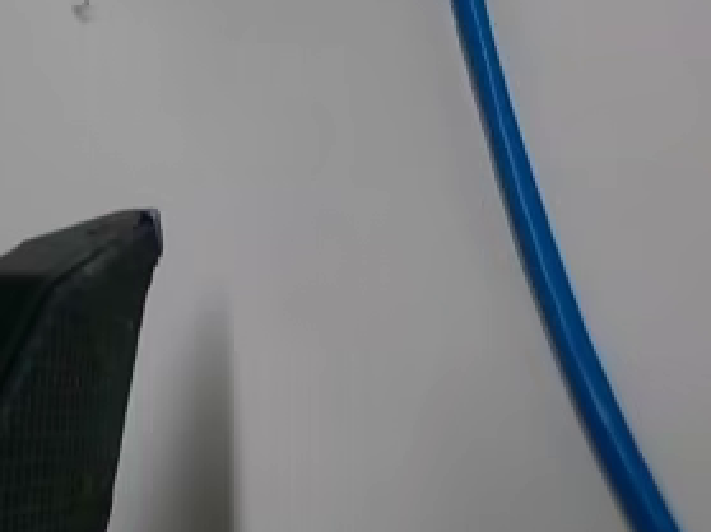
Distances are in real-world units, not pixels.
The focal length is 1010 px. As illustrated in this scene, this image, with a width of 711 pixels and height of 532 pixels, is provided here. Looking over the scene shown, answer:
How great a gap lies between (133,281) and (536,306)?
2.32 inches

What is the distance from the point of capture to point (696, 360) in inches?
5.11

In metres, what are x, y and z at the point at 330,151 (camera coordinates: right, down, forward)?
(-0.004, -0.017, 0.146)

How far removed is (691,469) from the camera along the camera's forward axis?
0.408 feet

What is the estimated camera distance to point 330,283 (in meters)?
0.137

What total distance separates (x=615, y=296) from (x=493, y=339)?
18mm

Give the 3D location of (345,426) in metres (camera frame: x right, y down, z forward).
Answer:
(-0.001, 0.020, 0.129)

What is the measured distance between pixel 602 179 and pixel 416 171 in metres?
0.026

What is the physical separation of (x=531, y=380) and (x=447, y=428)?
0.012 m

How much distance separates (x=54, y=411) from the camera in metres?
0.076

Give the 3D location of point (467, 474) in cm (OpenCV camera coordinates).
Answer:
(1.4, 2.5, 12.6)

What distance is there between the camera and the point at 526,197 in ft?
0.449

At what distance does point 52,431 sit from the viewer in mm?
75

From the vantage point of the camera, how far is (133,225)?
99 mm

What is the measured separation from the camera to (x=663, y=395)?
0.421 ft

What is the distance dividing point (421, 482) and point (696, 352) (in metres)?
0.039

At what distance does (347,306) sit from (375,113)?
3.1 centimetres

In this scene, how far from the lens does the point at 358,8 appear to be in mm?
157
